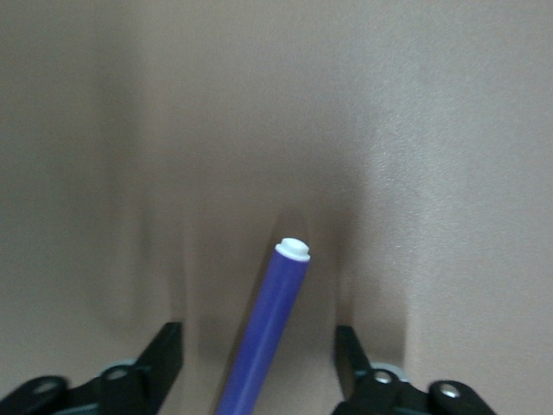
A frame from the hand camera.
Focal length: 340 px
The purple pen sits 3.1 cm from the gripper's fingertips.
